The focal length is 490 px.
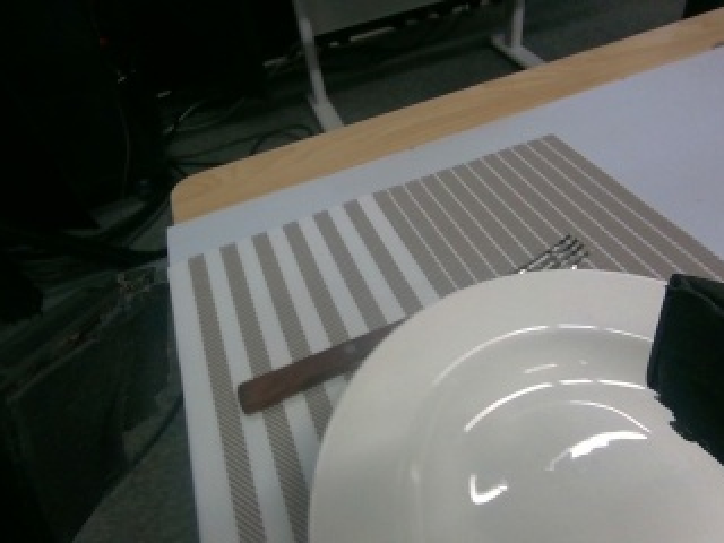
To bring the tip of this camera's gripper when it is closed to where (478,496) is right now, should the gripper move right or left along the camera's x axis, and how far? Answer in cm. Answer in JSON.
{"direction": "right", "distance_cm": 3.7}

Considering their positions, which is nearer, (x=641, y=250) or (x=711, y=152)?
(x=641, y=250)

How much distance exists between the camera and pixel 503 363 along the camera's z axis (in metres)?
0.224

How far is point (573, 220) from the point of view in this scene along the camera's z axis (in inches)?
12.16

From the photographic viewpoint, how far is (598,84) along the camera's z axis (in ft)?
1.455

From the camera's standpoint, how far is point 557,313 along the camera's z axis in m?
0.227

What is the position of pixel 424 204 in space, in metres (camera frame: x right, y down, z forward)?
(0.043, -0.046, 0.339)

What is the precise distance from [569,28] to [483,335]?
1.972 m

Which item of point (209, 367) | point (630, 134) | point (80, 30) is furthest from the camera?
point (80, 30)

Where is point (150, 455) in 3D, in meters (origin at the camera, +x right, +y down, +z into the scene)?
(-0.394, 0.344, 0.910)

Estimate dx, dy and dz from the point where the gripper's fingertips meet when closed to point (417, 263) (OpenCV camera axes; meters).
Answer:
(0.024, -0.012, 0.188)

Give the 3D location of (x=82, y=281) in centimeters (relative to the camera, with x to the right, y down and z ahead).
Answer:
(-69.8, 2.5, 122.1)

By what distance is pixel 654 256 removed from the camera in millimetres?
279

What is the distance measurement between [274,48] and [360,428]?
1.607 meters

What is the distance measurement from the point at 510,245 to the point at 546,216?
0.036 metres

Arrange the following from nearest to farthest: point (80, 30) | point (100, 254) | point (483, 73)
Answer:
point (80, 30) → point (100, 254) → point (483, 73)

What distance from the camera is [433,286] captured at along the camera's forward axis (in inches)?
11.31

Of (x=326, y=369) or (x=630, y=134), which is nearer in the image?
(x=326, y=369)

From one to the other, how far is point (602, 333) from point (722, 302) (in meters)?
0.157

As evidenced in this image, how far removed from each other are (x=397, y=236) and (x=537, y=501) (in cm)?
17.6

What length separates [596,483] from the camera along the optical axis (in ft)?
0.644

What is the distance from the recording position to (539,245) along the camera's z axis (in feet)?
0.978

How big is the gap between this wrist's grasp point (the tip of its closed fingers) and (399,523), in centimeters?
11.0

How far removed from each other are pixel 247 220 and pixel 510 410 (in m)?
0.223

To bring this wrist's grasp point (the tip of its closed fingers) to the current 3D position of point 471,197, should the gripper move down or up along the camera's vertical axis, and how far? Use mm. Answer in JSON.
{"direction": "up", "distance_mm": 58}

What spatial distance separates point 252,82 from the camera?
150.1 centimetres

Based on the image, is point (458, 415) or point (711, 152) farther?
point (711, 152)
